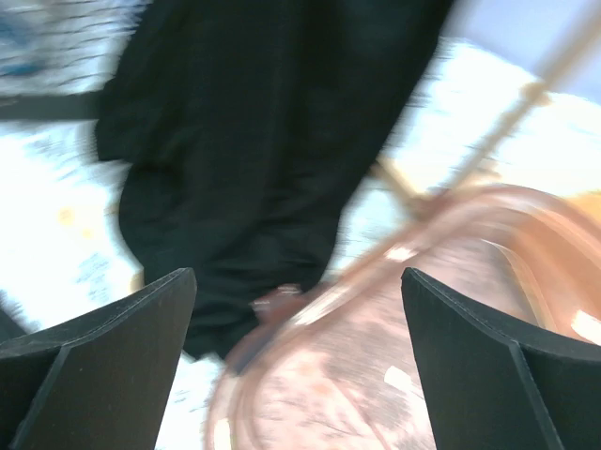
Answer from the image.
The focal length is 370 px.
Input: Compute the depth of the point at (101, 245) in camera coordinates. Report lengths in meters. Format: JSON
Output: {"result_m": 0.462}
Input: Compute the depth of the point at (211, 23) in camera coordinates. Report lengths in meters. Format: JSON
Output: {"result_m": 0.210}
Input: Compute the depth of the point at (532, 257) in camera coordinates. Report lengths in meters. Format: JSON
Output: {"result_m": 0.414}
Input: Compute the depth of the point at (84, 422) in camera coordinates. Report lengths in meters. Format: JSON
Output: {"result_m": 0.074}
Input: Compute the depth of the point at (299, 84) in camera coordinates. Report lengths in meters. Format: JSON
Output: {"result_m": 0.290}
